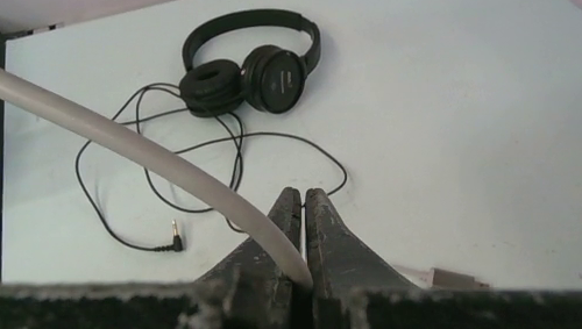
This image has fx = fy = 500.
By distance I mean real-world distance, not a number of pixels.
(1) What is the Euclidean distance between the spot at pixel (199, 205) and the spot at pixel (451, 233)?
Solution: 22.9 centimeters
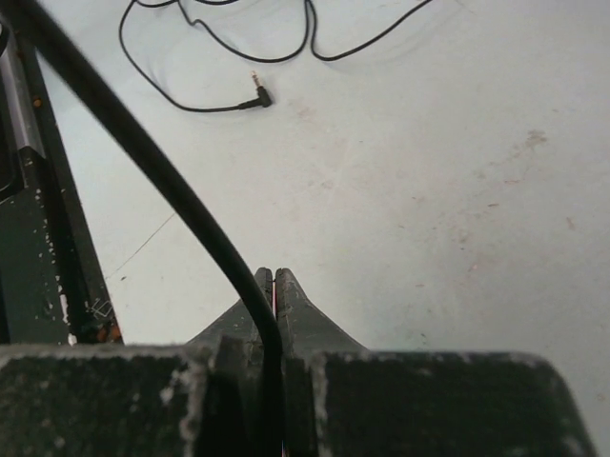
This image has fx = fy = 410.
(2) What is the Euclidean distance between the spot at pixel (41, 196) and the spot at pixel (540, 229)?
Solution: 32.5 centimeters
